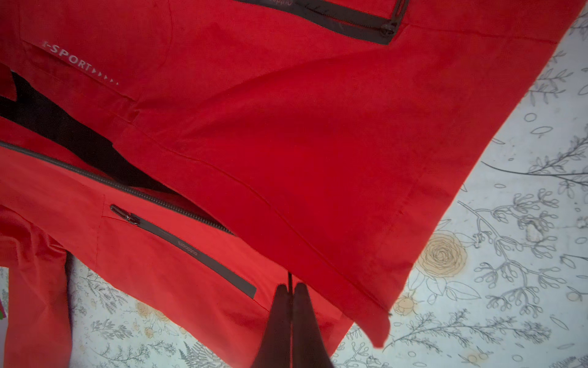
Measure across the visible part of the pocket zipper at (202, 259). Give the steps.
Physical size ≈ 18.5 cm
Opposite edges: (111, 204), (255, 292)
Size in pixels = sqrt((255 - 111)^2 + (292 - 204)^2) = 169 px
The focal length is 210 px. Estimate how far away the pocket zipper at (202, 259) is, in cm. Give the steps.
Depth = focal length * physical size / size in pixels = 210 * 18.5 / 169 = 23.0 cm
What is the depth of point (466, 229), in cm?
17.0
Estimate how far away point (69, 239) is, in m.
0.267
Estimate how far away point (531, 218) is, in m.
0.157
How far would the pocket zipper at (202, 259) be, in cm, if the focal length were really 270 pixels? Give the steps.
Depth = focal length * physical size / size in pixels = 270 * 18.5 / 169 = 29.6 cm
